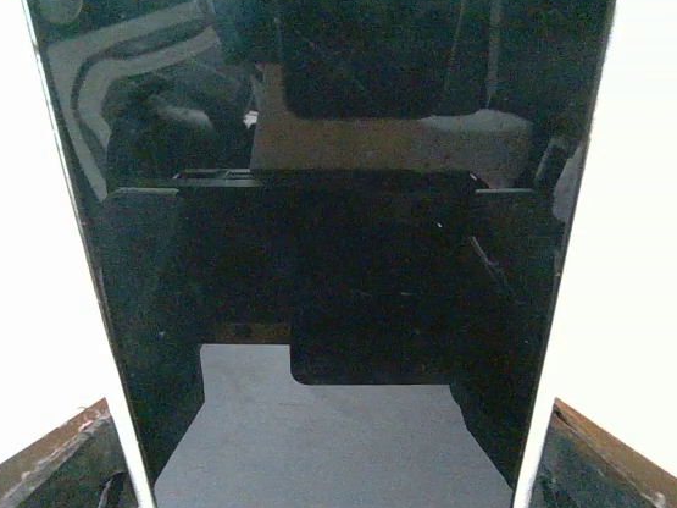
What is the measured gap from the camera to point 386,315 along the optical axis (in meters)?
0.089

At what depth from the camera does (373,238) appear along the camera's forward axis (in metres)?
0.083

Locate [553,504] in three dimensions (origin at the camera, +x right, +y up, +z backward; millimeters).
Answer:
(32, -37, -71)

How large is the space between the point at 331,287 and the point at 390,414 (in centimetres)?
3.2

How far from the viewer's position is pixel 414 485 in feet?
0.346

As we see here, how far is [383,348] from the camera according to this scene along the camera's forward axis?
9.2 cm

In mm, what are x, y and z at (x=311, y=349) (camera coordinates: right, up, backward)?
(-5, -18, -92)

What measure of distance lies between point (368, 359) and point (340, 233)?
1.06 inches

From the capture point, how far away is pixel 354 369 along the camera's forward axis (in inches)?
3.70

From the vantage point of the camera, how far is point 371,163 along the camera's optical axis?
3.02 inches

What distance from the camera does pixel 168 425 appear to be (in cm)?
9.1

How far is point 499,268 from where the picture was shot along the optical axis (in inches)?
3.37

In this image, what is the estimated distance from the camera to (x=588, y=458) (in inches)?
2.63

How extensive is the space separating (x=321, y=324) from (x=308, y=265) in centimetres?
1.3

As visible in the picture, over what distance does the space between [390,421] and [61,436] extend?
0.060 m

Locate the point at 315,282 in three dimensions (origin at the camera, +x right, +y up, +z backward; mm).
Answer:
(-4, -5, -86)
